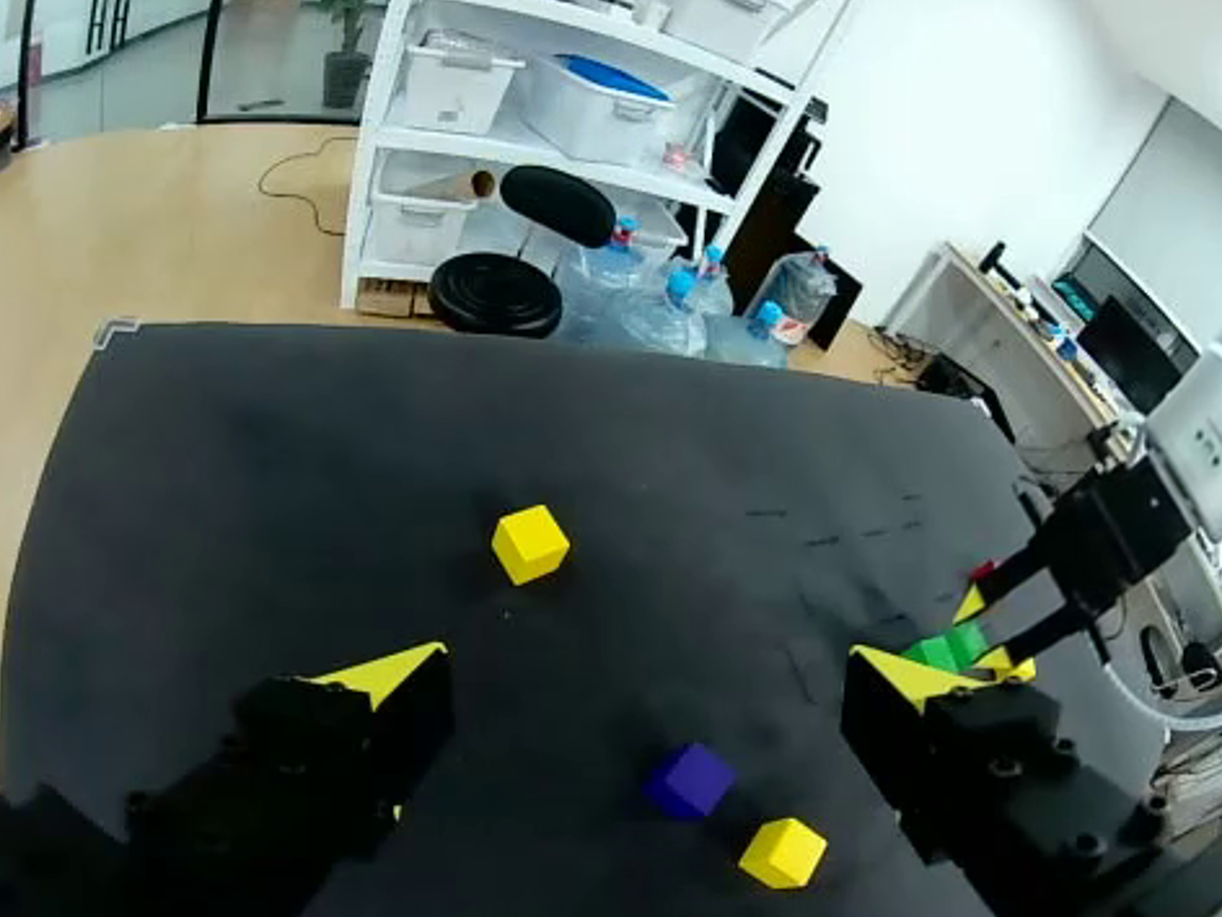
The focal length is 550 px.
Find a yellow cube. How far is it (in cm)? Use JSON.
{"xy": [532, 545], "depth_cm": 29.1}
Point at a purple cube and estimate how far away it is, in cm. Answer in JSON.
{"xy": [692, 778], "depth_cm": 23.3}
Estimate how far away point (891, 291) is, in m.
2.607
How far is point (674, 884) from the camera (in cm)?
21.5
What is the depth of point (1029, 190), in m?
2.054
